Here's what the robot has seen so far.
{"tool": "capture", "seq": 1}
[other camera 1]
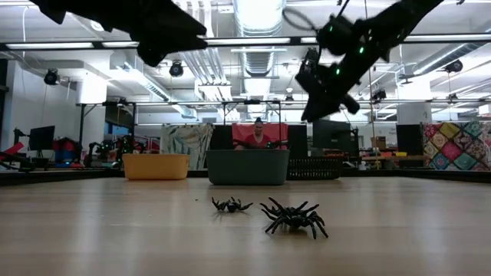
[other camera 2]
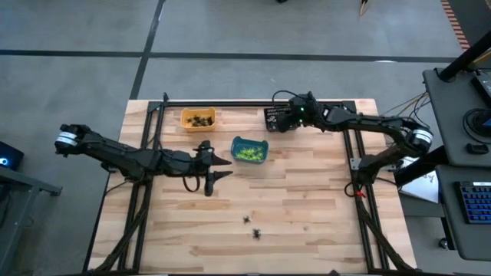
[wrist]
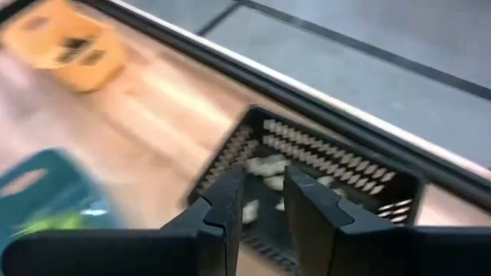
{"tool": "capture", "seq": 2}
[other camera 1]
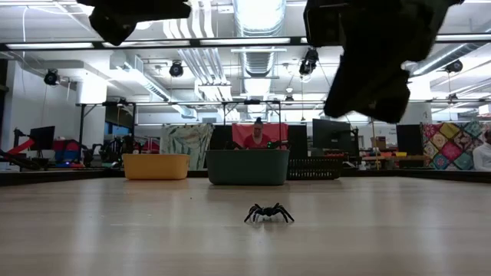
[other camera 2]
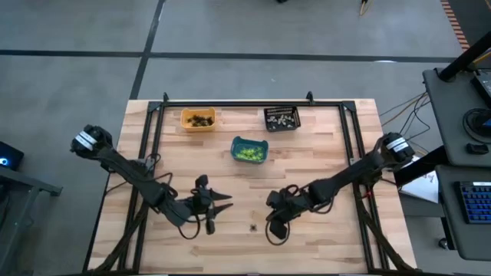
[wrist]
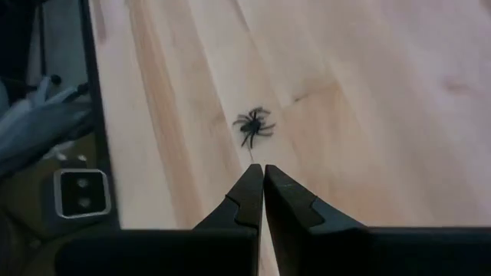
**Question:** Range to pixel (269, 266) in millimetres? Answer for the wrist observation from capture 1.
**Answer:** 214

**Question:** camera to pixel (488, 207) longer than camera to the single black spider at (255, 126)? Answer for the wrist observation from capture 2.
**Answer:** no

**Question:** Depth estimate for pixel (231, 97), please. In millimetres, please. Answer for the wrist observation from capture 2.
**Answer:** 207

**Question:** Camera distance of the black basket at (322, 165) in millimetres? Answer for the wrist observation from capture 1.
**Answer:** 236

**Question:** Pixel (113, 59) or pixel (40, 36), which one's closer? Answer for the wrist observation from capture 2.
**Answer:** pixel (113, 59)

